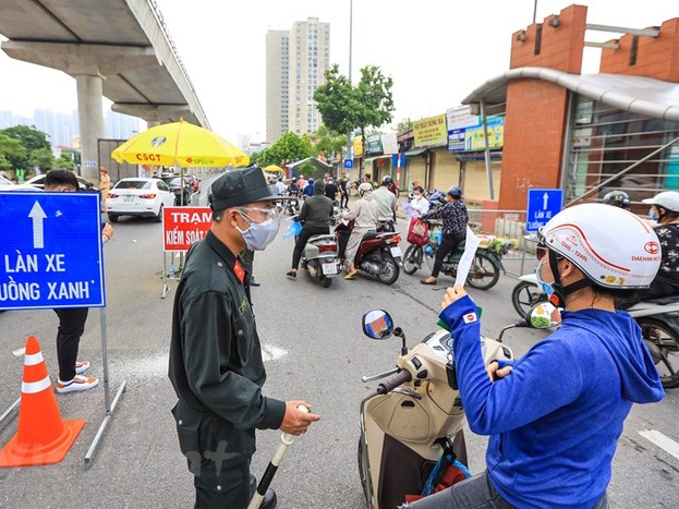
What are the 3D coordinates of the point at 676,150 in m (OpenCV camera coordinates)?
(7.08, -2.18, 9.56)

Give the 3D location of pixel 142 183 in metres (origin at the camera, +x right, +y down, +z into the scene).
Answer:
(-6.80, -2.44, 15.35)

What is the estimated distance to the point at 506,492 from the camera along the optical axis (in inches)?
56.7

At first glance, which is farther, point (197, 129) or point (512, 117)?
point (512, 117)

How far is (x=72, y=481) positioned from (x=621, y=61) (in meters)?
15.6

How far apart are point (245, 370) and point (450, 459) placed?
3.35 feet

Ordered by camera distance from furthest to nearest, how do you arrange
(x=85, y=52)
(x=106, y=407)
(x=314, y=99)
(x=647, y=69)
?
(x=314, y=99) → (x=85, y=52) → (x=647, y=69) → (x=106, y=407)

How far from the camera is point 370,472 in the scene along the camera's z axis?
2225 millimetres

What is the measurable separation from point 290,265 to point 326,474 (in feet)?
22.7

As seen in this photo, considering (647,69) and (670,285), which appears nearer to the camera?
(670,285)

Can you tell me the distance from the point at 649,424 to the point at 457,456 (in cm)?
245

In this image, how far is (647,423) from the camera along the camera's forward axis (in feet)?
12.1

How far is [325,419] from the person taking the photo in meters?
3.55

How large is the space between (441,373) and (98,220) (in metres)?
2.71

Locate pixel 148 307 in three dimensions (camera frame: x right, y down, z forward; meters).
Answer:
(-2.75, 0.77, 6.42)

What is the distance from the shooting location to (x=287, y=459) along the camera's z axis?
9.97 ft

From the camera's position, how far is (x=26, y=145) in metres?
72.6

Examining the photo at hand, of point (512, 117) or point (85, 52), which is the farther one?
point (85, 52)

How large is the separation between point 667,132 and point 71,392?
1170cm

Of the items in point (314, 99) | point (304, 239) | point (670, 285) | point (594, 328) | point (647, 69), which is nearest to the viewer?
point (594, 328)

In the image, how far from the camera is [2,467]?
285 cm

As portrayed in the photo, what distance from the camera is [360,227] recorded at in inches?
323

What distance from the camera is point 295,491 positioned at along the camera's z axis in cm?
274
